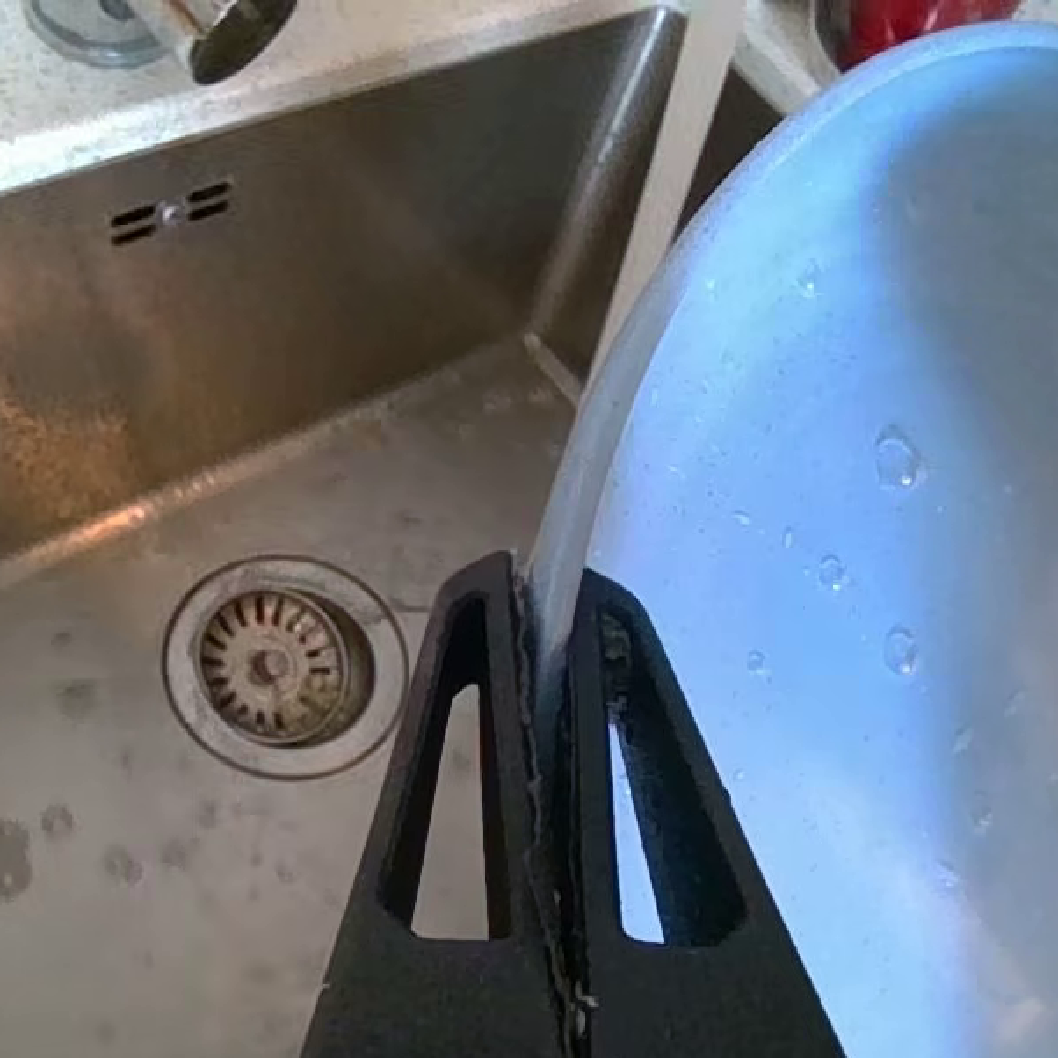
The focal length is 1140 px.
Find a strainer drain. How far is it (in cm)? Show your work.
Location: (289, 661)
Edge pixels: (284, 557), (284, 777)
Apparent size = 777 - 557 = 220 px
Actual size ≈ 10.7 cm
Depth = focal length × actual size / apparent size = 1140 × 10.7 / 220 = 55.4 cm
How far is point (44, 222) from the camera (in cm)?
35.8
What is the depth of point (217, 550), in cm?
54.3
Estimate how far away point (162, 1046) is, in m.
0.448
